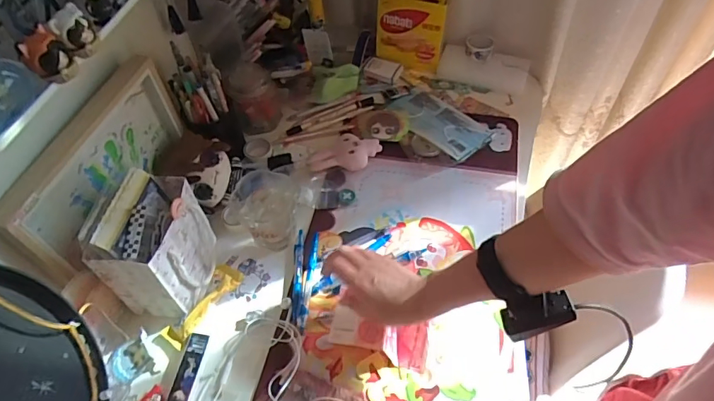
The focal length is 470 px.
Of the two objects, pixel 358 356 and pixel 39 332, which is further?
pixel 358 356

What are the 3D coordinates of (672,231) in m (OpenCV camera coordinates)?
(0.215, 0.021, 0.317)

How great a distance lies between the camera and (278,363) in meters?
0.570

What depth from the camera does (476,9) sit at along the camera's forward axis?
85.2cm

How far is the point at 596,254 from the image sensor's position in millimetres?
381

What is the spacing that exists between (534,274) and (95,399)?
472 millimetres

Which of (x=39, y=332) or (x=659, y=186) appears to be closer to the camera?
(x=659, y=186)

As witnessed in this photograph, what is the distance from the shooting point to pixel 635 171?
32.0 centimetres

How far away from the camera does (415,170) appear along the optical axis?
75.2 centimetres

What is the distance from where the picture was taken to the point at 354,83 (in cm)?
84.9

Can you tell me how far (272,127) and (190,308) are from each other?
35.1 centimetres

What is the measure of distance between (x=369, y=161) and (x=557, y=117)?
40.0 centimetres

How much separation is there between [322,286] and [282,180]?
16.1cm

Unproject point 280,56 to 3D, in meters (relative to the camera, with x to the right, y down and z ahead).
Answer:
(-0.132, -0.247, 0.800)

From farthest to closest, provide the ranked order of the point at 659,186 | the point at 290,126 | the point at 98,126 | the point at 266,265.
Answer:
the point at 290,126 → the point at 266,265 → the point at 98,126 → the point at 659,186

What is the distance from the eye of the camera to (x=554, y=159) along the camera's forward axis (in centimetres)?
95.4

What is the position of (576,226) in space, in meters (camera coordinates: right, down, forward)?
(0.179, 0.022, 0.380)

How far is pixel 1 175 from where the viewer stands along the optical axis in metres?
0.447

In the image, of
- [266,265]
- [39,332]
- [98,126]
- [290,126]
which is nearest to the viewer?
[39,332]

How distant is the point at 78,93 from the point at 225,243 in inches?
10.75

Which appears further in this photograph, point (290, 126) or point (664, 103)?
point (290, 126)

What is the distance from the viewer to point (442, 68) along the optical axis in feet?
2.885

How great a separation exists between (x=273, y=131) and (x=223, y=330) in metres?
0.362
